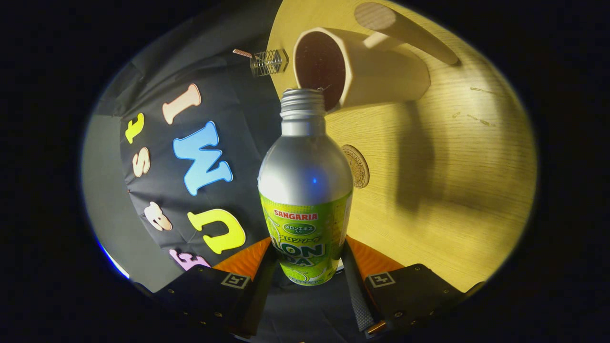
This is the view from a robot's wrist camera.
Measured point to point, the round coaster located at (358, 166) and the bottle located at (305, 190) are 24 cm apart.
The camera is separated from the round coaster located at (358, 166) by 30 cm.
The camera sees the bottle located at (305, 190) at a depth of 8 cm.
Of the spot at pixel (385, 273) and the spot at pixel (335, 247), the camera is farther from the spot at pixel (335, 247).
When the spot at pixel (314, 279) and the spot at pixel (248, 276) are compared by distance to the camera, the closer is the spot at pixel (248, 276).
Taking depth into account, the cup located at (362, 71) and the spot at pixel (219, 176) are 77 cm apart.
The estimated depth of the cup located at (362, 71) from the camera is 7 cm.
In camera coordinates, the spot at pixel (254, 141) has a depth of 69 cm.
